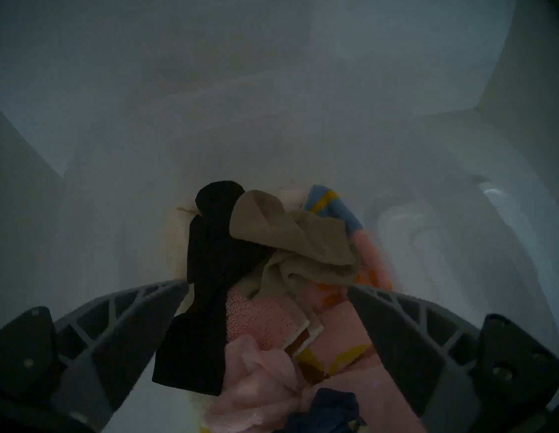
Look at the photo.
Question: camera to the black garment at 209,280 distance pls
Report lengths in cm. Roughly is fine.
Answer: 25 centimetres

Question: I'm checking: point 293,132 further than 23 centimetres from the camera?
Answer: yep

Question: camera to the olive-tan cloth at 294,243 distance pls
Report lengths in cm. Roughly is fine.
Answer: 25 centimetres

Question: Estimate how far from the lens point 50,93 is. Report lengths in cm. Roughly is fine.
Answer: 27 centimetres

Question: How far away does point 275,2 sit from the point where this was shot? Report lengths in cm. Roughly is fine.
Answer: 28 centimetres

